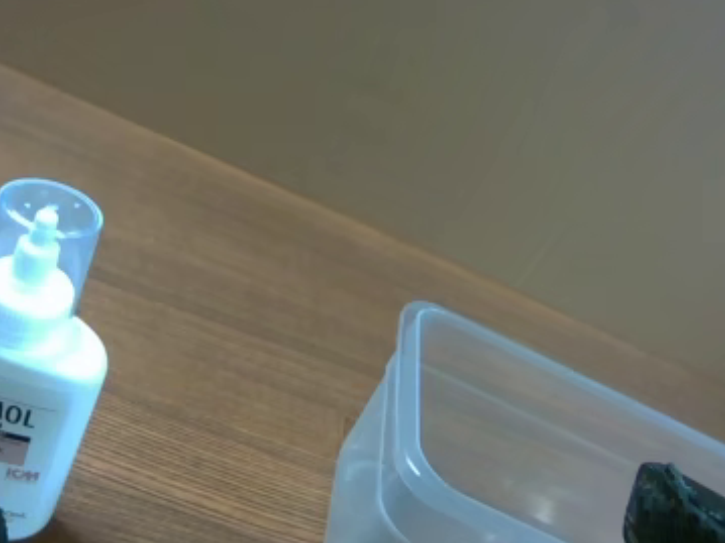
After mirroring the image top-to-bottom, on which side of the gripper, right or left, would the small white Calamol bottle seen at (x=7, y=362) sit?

Left

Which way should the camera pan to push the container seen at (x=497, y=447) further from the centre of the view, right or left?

Left

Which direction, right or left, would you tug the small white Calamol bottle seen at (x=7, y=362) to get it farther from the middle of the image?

Left

